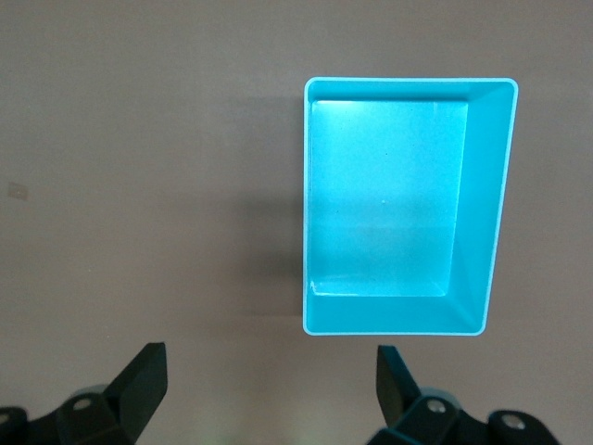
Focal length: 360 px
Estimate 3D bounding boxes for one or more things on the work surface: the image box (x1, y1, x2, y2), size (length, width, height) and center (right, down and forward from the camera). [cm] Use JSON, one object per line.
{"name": "blue plastic bin", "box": [303, 78, 518, 335], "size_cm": [31.8, 23.9, 9.3], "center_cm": [13.1, -2.0, 48.2]}

